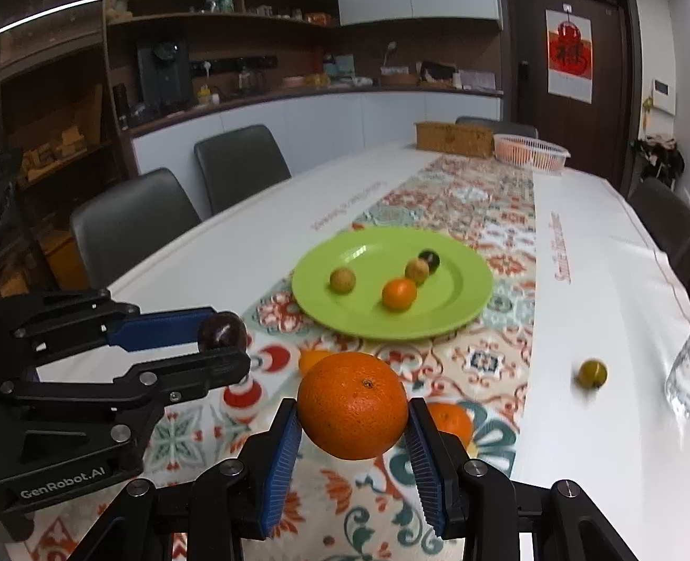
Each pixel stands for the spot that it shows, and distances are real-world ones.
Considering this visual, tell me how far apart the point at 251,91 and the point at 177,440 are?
5.881 ft

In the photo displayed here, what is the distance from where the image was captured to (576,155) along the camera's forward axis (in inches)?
69.00

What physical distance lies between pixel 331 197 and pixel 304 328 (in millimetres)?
393

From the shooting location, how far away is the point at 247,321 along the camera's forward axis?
33.0 centimetres

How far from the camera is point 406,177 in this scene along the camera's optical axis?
2.404 ft

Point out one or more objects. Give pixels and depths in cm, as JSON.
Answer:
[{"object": "white counter", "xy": [296, 120], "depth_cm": 143.8}, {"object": "green plate", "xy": [468, 294], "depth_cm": 31.2}]

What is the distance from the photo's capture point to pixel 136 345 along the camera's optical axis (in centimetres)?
13.3

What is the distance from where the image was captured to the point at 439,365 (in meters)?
0.26

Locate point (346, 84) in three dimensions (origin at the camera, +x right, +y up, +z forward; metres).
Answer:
(0.002, 1.381, 1.974)

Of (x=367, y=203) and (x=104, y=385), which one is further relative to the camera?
(x=367, y=203)

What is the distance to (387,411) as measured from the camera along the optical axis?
0.311 ft

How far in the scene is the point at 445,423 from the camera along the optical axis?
0.18m

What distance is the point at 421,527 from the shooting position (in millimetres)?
147

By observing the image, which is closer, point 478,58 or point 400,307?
point 400,307

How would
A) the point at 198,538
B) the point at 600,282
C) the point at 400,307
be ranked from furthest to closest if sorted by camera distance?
the point at 600,282 > the point at 400,307 > the point at 198,538

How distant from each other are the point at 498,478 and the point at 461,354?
21.2cm

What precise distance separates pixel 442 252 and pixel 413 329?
156mm

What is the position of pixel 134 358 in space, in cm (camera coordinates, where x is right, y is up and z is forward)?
(-23.1, -7.8, 29.3)
